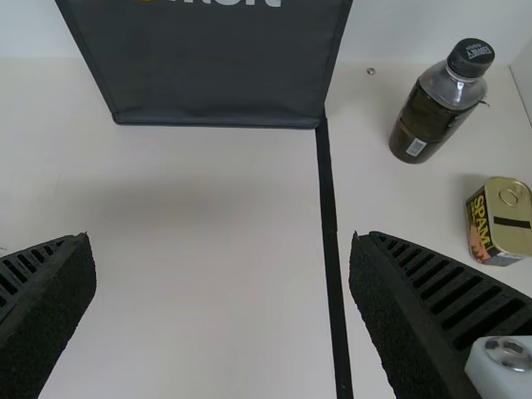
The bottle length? 0.163 m
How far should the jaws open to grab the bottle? 0.071 m
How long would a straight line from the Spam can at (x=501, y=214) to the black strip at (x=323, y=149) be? 0.232 m
